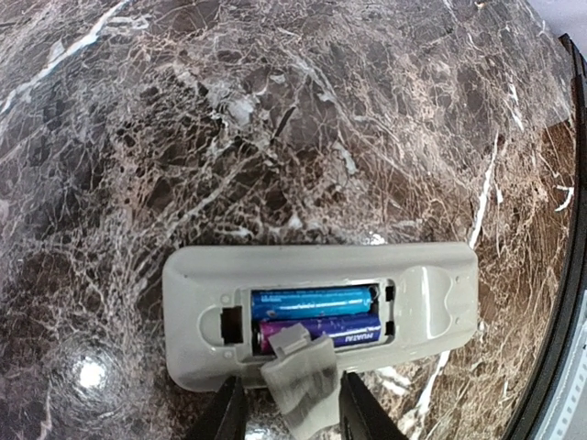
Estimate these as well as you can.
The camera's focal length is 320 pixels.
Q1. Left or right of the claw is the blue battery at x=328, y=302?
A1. right

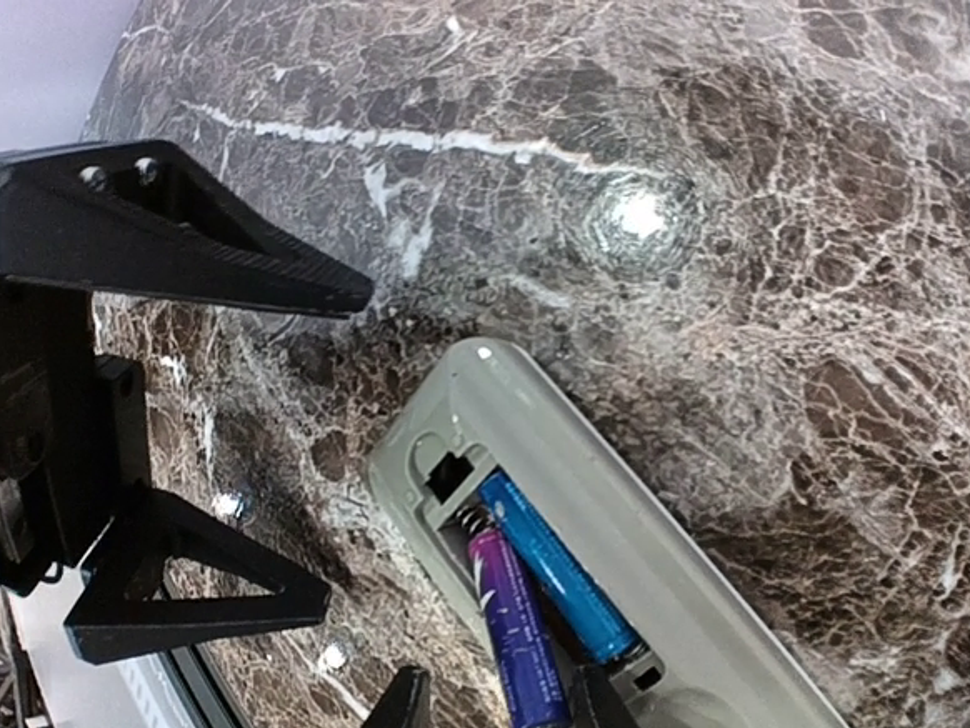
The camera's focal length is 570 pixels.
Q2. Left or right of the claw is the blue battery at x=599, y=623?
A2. right

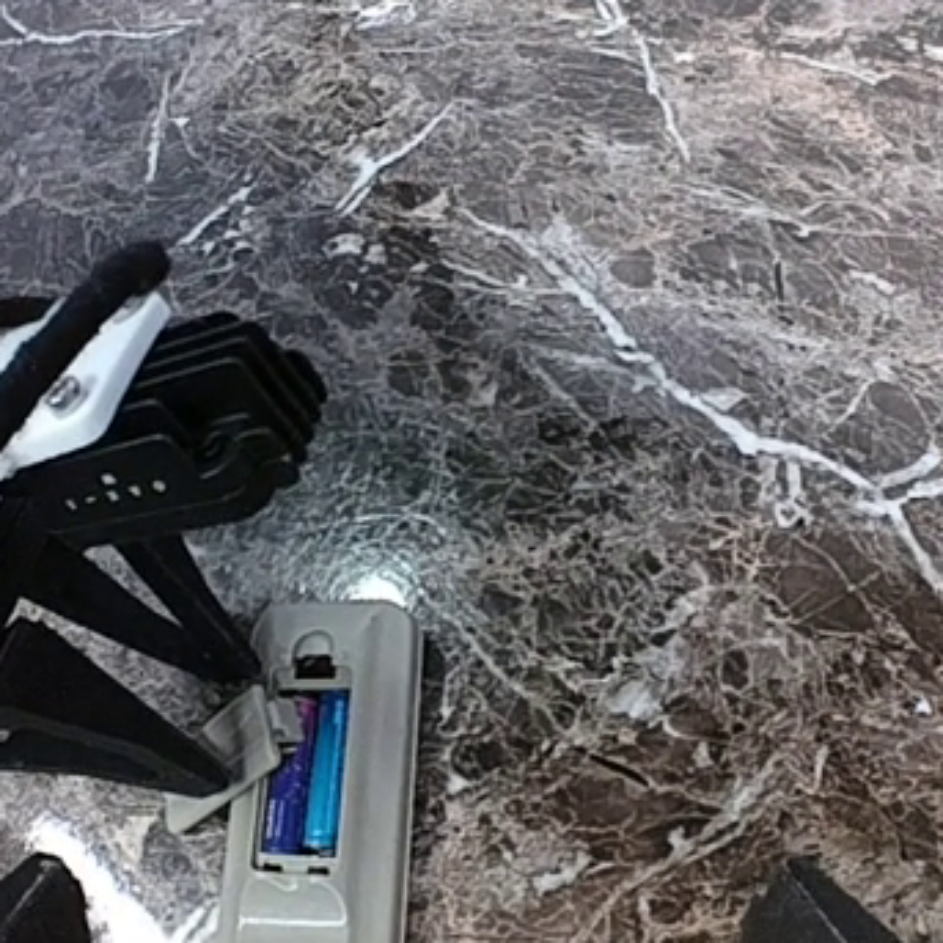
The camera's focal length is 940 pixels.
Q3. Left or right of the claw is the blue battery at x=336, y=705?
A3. left

